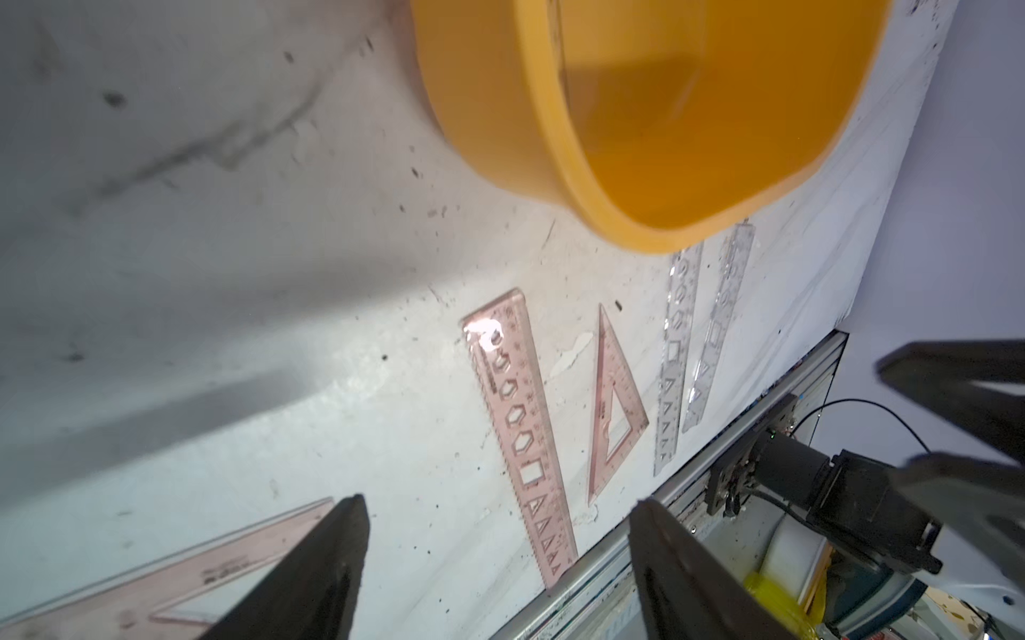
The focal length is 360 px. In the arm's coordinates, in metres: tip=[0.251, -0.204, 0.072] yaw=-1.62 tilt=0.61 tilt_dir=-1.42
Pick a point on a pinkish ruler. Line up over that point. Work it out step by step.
Pinkish ruler: pixel (496, 327)
Where the gripper would land: (416, 405)
Gap right in the picture ≈ 0.038 m
Gap up in the picture ≈ 0.023 m
Picture right, in the arm's axes = (cos(yaw), sin(yaw)) = (cos(-1.62), sin(-1.62)) = (-0.049, -0.999)
Picture up, in the arm's axes = (-sin(yaw), cos(yaw)) = (0.999, -0.049)
Move = gap right * picture right + gap up * picture up = 0.038 * (-0.049, -0.999) + 0.023 * (0.999, -0.049) = (0.021, -0.039) m
New position = tip + move = (0.251, -0.204) + (0.021, -0.039) = (0.272, -0.243) m
Distance to move = sqrt(0.021^2 + (-0.039)^2) = 0.044 m
Lined up before the move (within 0.02 m)? 0.044 >= 0.02, so no
